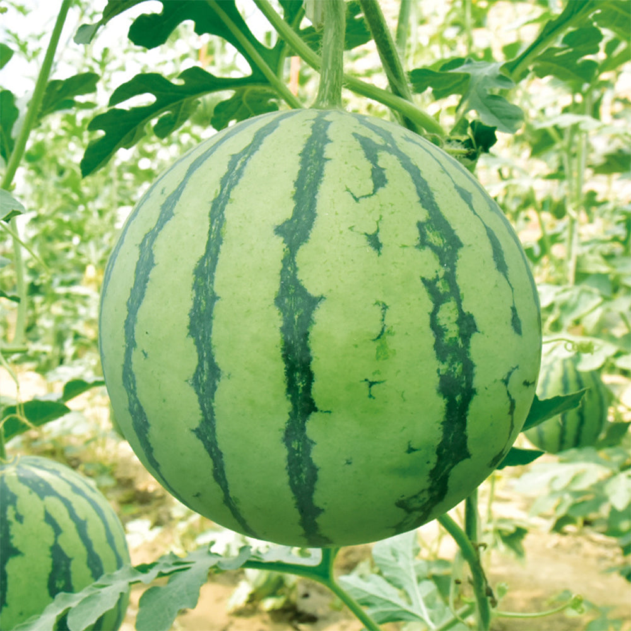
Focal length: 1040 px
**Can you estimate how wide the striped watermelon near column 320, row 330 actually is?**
~17.2 cm

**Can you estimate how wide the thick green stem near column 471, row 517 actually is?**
~0.7 cm

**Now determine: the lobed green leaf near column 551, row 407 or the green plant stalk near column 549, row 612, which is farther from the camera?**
the green plant stalk

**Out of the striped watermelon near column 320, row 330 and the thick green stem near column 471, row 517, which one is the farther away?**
the thick green stem

